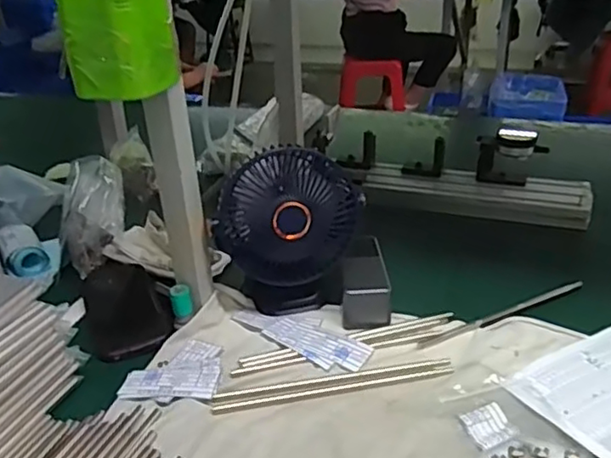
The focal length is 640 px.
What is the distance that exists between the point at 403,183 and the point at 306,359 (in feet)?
1.438

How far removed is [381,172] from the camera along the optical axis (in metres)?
1.026

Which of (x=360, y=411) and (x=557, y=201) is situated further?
(x=557, y=201)

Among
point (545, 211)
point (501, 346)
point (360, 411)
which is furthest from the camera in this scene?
point (545, 211)

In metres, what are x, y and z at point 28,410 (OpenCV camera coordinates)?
(-0.256, 0.169, 0.582)

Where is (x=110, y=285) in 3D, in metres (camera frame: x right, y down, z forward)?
(-0.273, 0.081, 0.896)

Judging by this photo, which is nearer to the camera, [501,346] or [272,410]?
[272,410]

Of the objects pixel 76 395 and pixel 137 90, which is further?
pixel 76 395

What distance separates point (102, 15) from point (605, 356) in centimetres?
55.8

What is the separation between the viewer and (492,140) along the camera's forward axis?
3.127 ft

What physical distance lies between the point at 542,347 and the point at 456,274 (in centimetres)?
44.3

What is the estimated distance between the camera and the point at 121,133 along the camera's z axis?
107.3cm

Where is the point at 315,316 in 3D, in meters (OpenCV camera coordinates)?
(0.012, 0.101, 0.726)

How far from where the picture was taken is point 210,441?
0.560 meters

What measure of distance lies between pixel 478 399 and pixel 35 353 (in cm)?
41.1

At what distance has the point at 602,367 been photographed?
2.036ft

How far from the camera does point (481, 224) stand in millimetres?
1040

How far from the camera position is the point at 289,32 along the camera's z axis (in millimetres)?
887

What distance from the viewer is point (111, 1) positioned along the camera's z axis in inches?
19.51

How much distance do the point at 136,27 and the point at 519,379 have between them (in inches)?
18.23

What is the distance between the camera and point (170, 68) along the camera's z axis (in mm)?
558

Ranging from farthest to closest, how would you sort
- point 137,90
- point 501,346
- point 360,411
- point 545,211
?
point 545,211 > point 501,346 > point 360,411 > point 137,90

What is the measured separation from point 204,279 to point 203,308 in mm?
36
